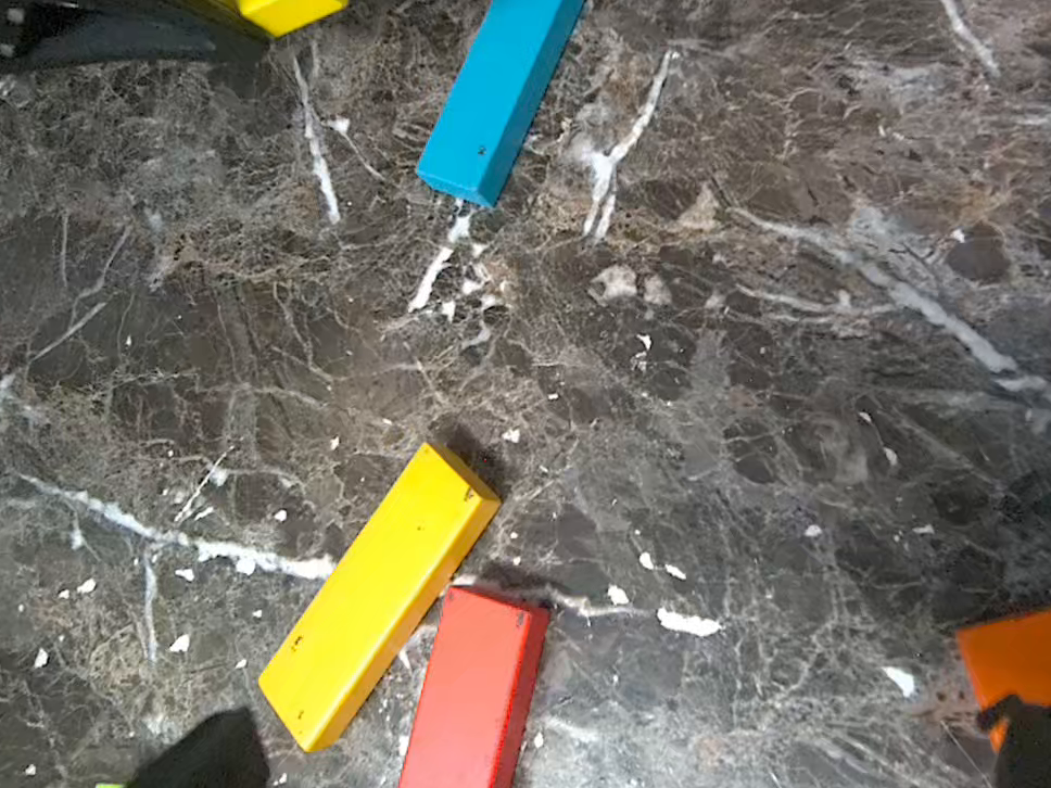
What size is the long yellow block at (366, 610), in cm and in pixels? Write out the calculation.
True span ≈ 9.3 cm
Edges: (285, 726), (466, 468)
Span in the image = √((466 − 285)² + (726 − 468)²) = 315 px
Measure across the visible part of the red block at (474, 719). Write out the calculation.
True span ≈ 3.2 cm
Edges: (418, 706), (524, 732)
Span in the image = √((524 − 418)² + (732 − 706)²) = 109 px
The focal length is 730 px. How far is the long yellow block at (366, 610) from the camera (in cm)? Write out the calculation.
Distance = focal length × true span ÷ span in the image = 730 × 9.3 ÷ 315 = 21.6 cm
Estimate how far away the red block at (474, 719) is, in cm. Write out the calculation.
Distance = focal length × true span ÷ span in the image = 730 × 3.2 ÷ 109 = 21.4 cm
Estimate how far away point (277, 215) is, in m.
0.304
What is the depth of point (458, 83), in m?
0.272
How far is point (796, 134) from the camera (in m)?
0.240
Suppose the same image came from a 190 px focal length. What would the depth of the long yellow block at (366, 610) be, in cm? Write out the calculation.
Distance = focal length × true span ÷ span in the image = 190 × 9.3 ÷ 315 = 5.6 cm
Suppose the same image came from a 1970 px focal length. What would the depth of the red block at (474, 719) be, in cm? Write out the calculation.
Distance = focal length × true span ÷ span in the image = 1970 × 3.2 ÷ 109 = 57.8 cm
